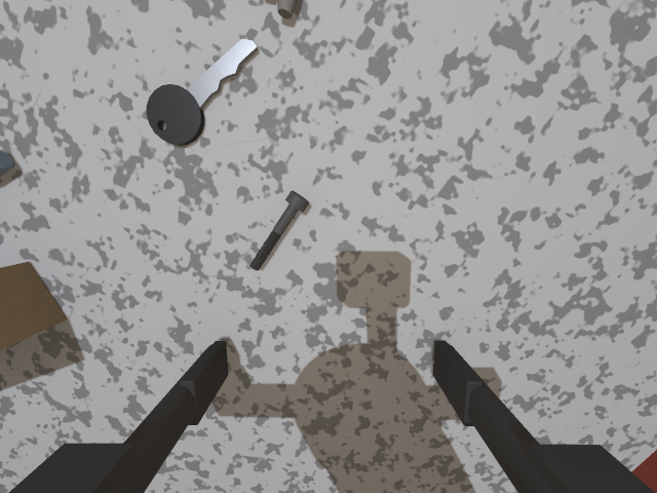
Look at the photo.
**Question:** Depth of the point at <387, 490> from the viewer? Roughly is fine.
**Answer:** 6 inches

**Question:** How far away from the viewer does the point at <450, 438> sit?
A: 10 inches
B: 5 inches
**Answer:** B

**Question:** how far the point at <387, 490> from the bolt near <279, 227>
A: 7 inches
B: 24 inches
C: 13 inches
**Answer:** A

